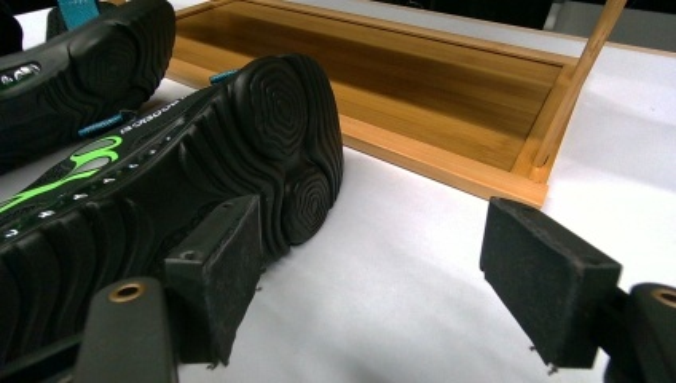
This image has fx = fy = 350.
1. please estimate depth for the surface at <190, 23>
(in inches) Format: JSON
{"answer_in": 16.6}
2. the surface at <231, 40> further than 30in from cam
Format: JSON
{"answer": false}
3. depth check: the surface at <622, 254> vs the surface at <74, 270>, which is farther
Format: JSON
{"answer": "surface at <622, 254>"}
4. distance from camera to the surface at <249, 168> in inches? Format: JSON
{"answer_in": 5.4}
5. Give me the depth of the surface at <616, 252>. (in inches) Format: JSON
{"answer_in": 6.7}
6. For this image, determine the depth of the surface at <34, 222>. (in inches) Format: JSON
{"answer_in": 3.7}
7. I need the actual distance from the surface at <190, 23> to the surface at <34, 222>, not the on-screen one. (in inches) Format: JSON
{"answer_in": 15.9}
